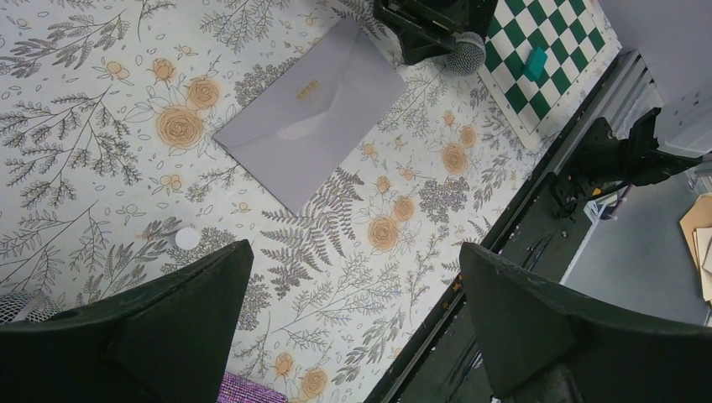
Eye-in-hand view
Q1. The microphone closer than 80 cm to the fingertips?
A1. Yes

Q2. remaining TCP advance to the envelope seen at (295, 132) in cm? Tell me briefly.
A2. Still 22.2 cm.

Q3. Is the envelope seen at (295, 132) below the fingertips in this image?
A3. No.

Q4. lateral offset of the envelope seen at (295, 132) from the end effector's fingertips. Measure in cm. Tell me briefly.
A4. About 6.4 cm to the left.

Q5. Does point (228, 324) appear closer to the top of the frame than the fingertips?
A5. No.

